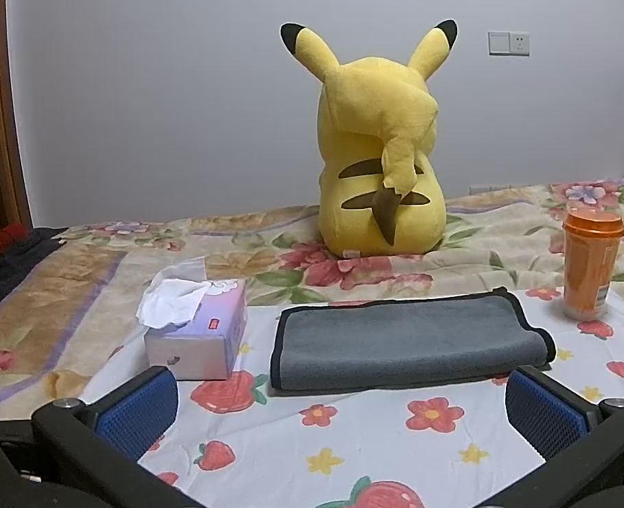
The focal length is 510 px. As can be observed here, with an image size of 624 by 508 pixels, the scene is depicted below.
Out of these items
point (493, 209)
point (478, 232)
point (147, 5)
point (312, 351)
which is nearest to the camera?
point (312, 351)

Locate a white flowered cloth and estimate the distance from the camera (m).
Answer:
(396, 437), 0.429 m

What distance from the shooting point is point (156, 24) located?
172.0 cm

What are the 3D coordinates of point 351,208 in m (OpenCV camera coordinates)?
(0.069, -0.079, 0.892)

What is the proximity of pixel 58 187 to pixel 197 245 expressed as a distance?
122.7 cm

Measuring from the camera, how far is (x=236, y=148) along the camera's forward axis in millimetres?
1890

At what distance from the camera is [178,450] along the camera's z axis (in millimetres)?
426

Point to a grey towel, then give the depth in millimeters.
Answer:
(406,344), 557 millimeters

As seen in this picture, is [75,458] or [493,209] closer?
[75,458]

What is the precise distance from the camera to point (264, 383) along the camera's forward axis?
528 mm

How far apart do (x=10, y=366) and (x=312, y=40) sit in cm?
80.2

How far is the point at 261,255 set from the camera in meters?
0.991

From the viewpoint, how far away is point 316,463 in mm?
405

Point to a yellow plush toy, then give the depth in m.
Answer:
(382,183), 0.864 m

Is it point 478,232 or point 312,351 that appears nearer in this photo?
point 312,351

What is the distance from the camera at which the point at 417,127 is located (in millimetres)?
835

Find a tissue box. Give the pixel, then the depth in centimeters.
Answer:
(197,327), 53.2 centimeters

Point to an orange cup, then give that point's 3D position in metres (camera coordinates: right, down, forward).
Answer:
(592, 262), at (0.345, 0.011, 0.565)

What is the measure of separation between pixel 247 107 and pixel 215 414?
153.8cm

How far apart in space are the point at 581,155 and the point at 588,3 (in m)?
0.652

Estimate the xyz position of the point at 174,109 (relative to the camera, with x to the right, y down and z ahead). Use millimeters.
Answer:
(-527, -542, 1834)

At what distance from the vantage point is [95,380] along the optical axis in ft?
1.737
